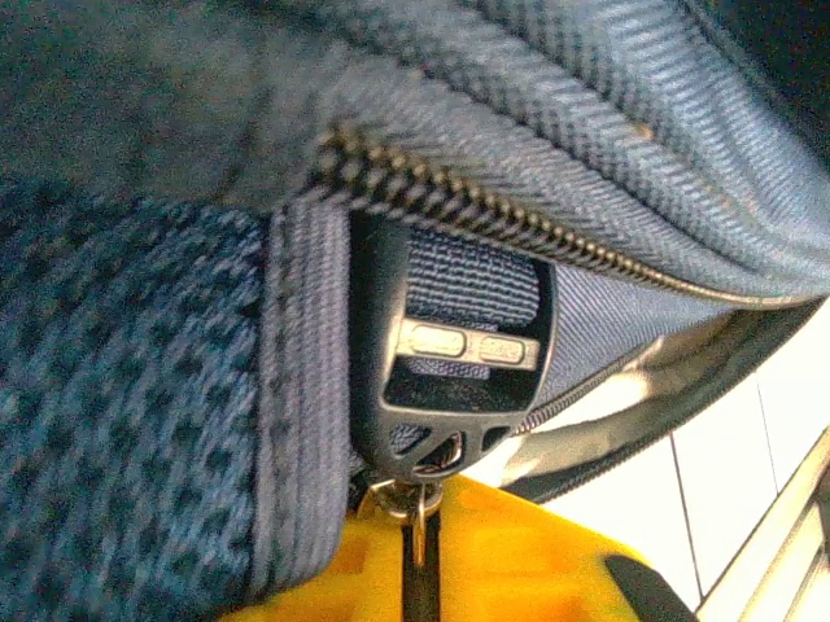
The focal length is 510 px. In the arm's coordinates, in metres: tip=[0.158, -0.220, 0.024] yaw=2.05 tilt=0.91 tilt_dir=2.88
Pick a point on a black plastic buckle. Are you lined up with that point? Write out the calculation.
Black plastic buckle: at (448, 376)
Going straight down, the gripper lands at: (372, 489)
Gap right in the picture ~ -0.012 m, ignoring height (the point only appears right of the landing spot because of the viewpoint)
Gap up in the picture ~ 0.022 m
Picture right, in the arm's axes = (cos(yaw), sin(yaw)) = (cos(2.05), sin(2.05)) = (-0.461, 0.887)
Picture up, in the arm's axes = (-sin(yaw), cos(yaw)) = (-0.887, -0.461)
Move = gap right * picture right + gap up * picture up = -0.012 * (-0.461, 0.887) + 0.022 * (-0.887, -0.461) = (-0.014, -0.021) m
Goal = tip + move = (0.158, -0.220) + (-0.014, -0.021) = (0.144, -0.241) m
Distance to move = sqrt((-0.014)**2 + (-0.021)**2) = 0.025 m
Lined up (within 0.02 m)? 0.025 >= 0.02, so no
